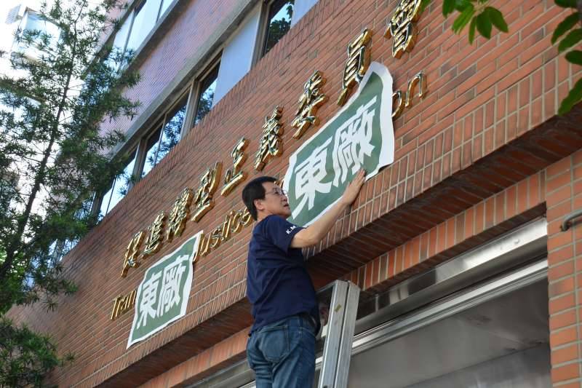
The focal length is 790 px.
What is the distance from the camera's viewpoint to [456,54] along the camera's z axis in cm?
470

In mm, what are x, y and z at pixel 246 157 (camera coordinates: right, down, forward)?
(-403, -333, 7195)

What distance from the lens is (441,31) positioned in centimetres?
493

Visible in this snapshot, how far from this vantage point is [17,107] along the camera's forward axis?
1150cm

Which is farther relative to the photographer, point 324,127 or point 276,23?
point 276,23

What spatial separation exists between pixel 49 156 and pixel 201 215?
4736mm

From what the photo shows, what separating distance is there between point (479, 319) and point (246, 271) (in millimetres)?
1966

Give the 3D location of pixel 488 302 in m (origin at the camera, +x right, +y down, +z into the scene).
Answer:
(1.16, 0.64, 4.61)

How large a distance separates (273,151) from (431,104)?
2.07m

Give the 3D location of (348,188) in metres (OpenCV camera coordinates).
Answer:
(0.36, -0.04, 5.02)

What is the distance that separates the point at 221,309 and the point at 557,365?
3.24 meters

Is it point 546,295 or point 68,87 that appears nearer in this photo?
point 546,295

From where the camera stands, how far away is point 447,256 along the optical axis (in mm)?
4574

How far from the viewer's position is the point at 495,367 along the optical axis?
5305 millimetres

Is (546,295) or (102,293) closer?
(546,295)

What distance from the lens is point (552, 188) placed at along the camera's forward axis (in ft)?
12.8

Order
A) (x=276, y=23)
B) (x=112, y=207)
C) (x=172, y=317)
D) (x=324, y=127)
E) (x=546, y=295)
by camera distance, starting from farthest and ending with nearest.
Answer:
(x=112, y=207), (x=276, y=23), (x=172, y=317), (x=324, y=127), (x=546, y=295)

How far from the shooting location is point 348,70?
5852mm

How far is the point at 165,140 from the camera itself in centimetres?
1098

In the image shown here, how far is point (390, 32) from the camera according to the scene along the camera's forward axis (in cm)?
548

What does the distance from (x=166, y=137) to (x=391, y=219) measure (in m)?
6.74

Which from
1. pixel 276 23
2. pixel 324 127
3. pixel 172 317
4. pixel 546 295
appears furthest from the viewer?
pixel 276 23

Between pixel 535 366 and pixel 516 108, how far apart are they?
1.92 m
